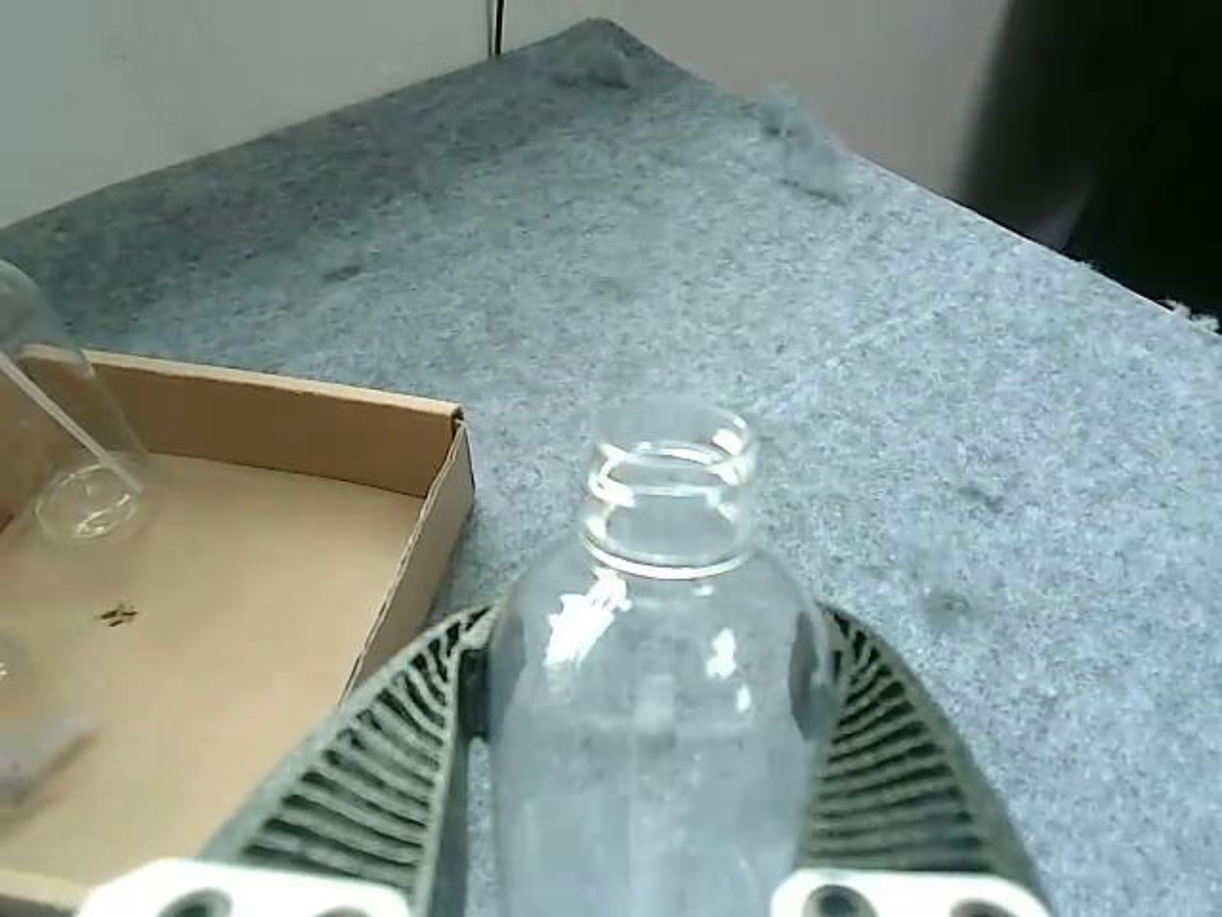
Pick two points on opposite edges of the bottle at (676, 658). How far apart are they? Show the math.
Real size ≈ 4.4 cm
Opposite edges: (491, 658), (829, 658)
Size in pixels = 829 - 491 = 338 px
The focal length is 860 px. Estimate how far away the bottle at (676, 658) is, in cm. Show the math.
Distance = focal length * real size / size in pixels = 860 * 4.4 / 338 = 11.2 cm
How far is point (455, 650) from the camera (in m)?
0.11
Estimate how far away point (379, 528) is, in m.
0.29
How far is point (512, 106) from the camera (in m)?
0.49
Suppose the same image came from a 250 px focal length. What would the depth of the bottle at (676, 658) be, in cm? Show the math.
Distance = focal length * real size / size in pixels = 250 * 4.4 / 338 = 3.3 cm
